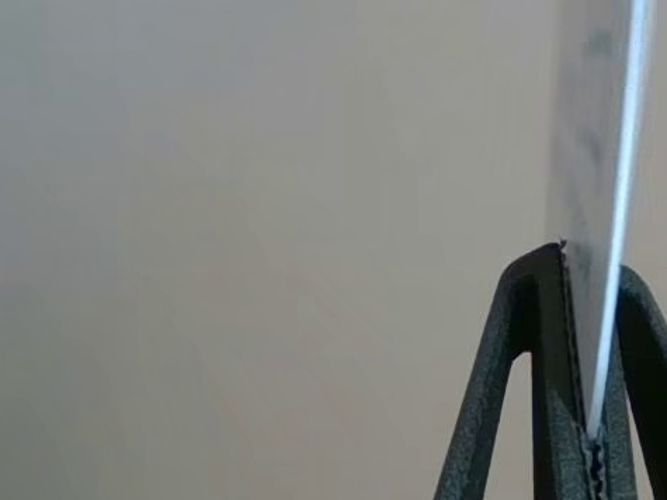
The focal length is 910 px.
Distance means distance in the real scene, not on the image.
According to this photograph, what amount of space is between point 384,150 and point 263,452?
26.5cm

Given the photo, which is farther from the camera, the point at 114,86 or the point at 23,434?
the point at 23,434

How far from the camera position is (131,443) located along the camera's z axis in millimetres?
724

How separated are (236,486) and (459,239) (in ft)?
0.924

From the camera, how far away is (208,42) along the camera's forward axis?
0.575 m

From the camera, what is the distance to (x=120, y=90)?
0.600m

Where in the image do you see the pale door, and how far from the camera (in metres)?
(142, 240), 0.643 metres

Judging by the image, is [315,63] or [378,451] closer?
[315,63]

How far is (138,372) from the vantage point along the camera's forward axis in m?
0.692

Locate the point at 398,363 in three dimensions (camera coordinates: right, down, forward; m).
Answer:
(0.046, 0.080, 0.643)

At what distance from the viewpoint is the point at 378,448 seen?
679mm

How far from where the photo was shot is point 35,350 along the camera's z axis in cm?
70.2

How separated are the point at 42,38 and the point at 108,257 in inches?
5.78

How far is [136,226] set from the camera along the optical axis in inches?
25.20

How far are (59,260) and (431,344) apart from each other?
263mm

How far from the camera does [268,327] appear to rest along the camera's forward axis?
65.2 cm

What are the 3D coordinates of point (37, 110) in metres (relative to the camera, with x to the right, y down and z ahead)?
(-0.183, -0.086, 0.619)

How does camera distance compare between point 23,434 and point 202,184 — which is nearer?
point 202,184

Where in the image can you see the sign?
[611, 56]
